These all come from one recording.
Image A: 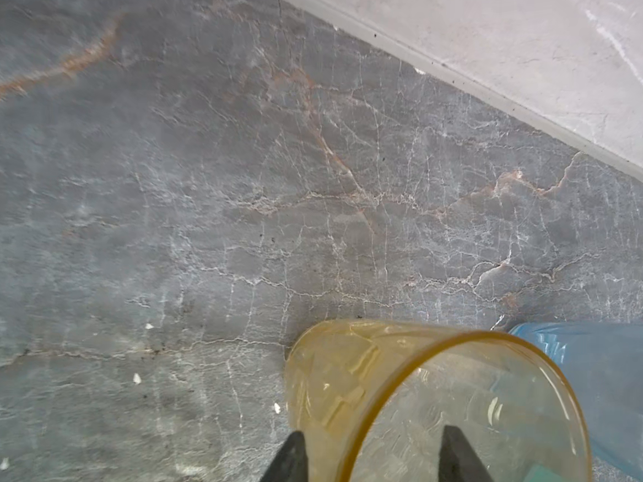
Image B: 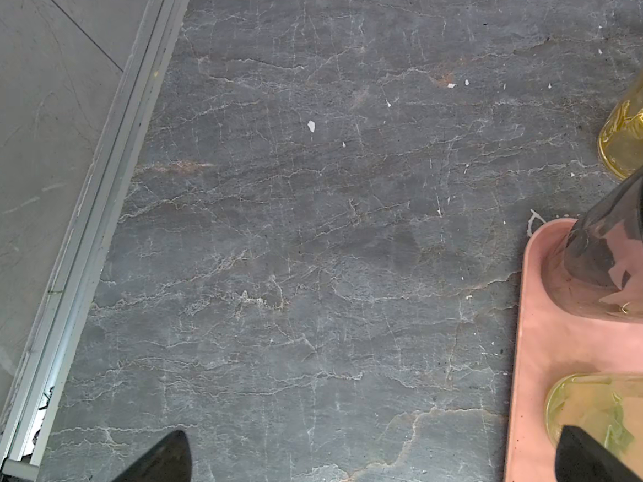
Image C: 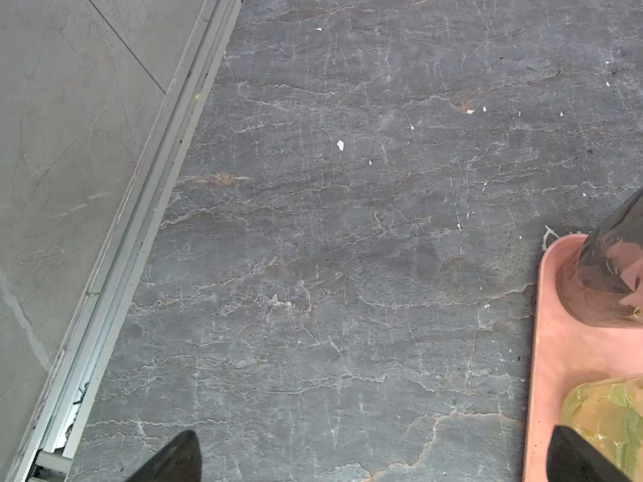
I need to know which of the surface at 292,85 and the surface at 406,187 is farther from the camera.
The surface at 292,85.
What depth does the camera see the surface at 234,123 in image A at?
Approximately 22.4 cm.
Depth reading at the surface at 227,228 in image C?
Approximately 35.6 cm.
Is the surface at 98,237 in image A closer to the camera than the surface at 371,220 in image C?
Yes.
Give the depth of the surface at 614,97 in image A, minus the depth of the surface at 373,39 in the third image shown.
-12.6 cm.
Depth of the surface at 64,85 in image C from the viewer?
Approximately 35.9 cm.
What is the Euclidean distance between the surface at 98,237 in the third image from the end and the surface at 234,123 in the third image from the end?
Approximately 8.9 cm.
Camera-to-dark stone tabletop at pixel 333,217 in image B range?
Approximately 31.3 cm.
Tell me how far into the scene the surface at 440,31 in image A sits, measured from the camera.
Approximately 25.4 cm.
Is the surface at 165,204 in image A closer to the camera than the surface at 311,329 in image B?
Yes.
